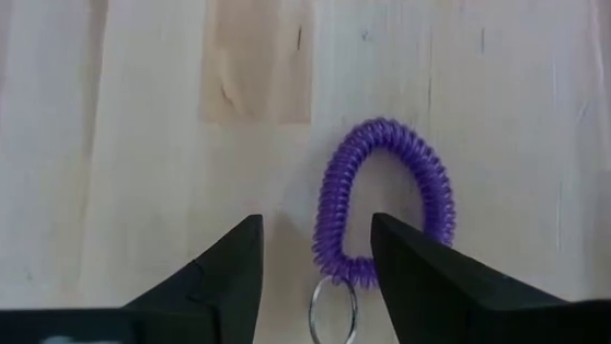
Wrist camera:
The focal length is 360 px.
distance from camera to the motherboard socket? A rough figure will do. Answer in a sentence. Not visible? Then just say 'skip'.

skip

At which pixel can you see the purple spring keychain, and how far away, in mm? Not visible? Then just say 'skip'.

(381, 191), 126 millimetres

